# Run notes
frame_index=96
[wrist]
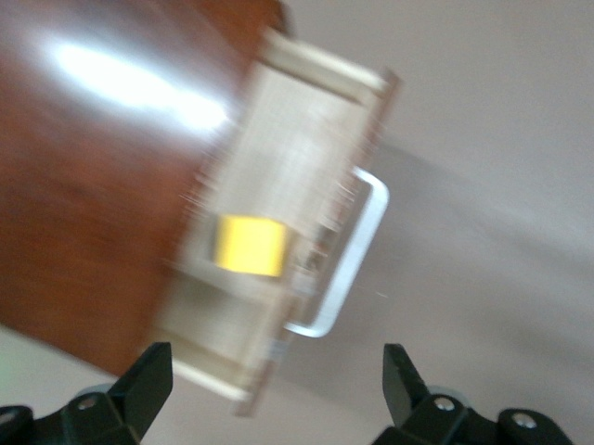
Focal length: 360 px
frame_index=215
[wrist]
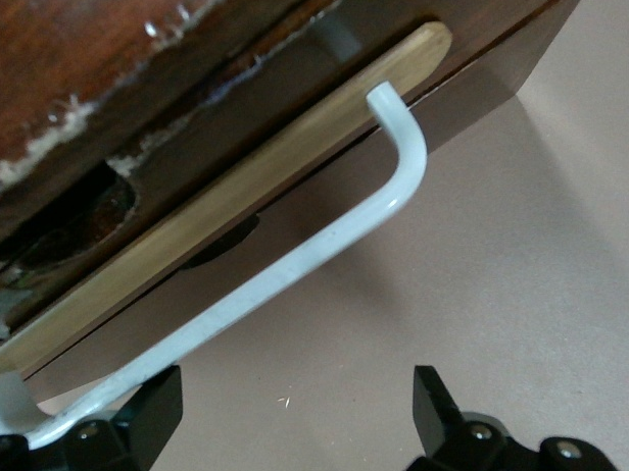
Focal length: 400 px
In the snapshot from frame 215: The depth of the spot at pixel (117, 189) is 9.8 cm.
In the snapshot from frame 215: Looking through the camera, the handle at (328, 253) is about 10.5 cm away.
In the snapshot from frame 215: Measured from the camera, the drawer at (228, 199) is 11.9 cm away.
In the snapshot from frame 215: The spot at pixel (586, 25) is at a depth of 23.8 cm.
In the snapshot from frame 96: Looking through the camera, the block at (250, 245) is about 33.8 cm away.
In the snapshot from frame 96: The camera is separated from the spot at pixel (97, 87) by 29.8 cm.
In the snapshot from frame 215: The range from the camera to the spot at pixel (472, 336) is 24.3 cm.
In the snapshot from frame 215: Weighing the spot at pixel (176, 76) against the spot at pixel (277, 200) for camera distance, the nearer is the spot at pixel (176, 76).
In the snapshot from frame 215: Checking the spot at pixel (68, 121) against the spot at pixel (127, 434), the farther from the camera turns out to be the spot at pixel (127, 434).
